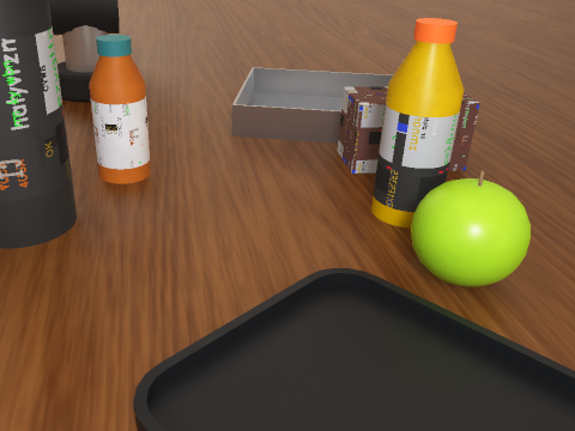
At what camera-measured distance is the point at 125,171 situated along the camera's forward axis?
54.8 centimetres

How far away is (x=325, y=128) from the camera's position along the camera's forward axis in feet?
2.196

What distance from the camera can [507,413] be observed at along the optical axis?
0.319m

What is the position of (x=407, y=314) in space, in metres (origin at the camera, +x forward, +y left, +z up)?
(0.392, -0.078, -0.065)

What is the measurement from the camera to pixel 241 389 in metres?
0.321

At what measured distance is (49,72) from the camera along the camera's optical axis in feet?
1.361

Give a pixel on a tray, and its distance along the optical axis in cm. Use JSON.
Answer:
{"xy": [421, 426], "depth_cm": 30.6}

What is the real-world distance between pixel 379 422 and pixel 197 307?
14.3 centimetres

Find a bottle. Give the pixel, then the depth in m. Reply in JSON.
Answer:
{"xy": [119, 113], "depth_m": 0.522}

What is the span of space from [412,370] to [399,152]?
19.5 centimetres

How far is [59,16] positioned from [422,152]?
502 mm

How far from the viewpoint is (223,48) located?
1.089m

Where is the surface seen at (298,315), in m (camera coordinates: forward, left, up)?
(0.383, -0.007, -0.065)

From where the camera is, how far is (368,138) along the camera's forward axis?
1.918 ft

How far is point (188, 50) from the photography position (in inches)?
41.79
